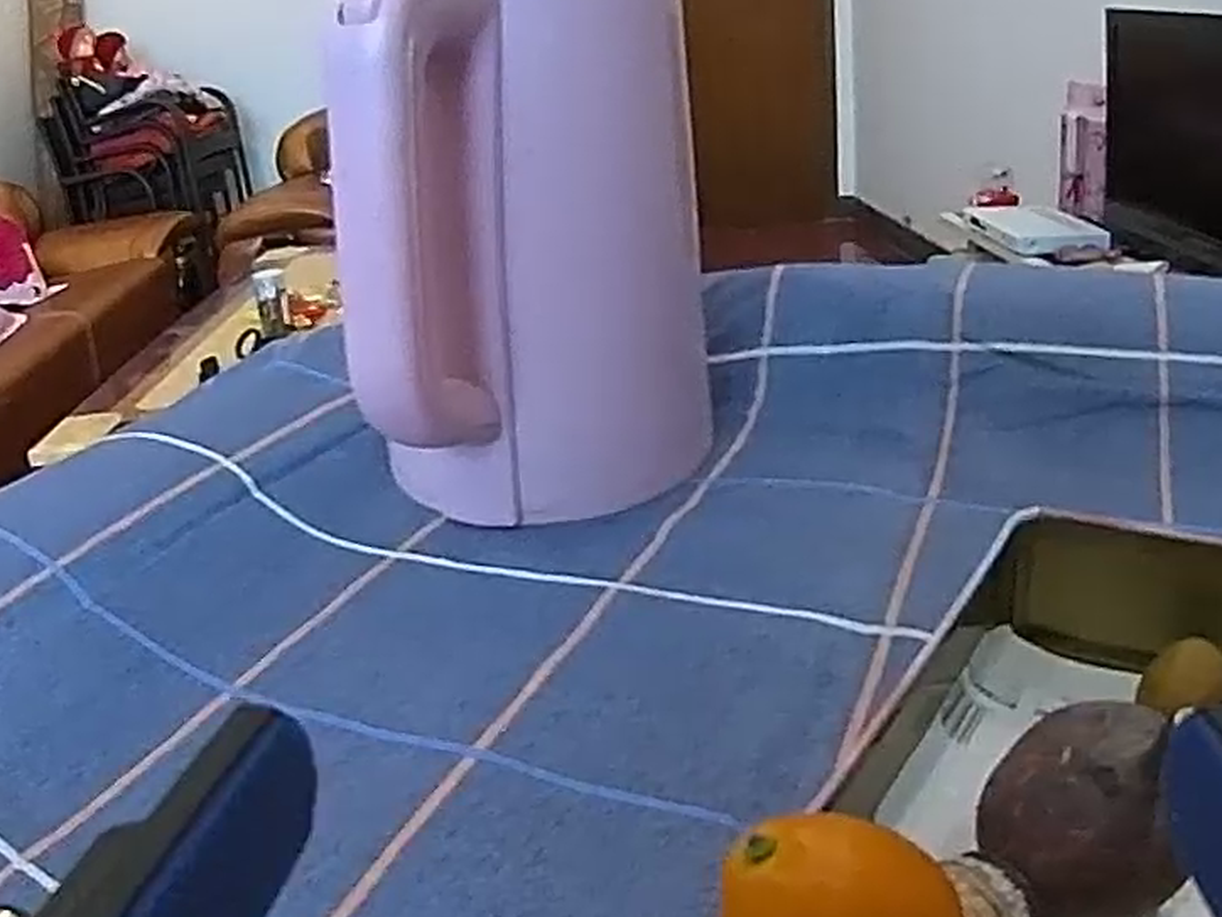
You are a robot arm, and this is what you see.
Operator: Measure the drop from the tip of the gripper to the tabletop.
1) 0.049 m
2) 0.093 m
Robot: 2)
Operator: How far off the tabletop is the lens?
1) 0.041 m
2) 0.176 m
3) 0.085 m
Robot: 2)
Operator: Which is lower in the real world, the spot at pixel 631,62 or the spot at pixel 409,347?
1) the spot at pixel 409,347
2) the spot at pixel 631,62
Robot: 1)
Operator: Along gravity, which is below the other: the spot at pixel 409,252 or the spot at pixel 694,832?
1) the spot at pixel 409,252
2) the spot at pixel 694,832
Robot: 2)
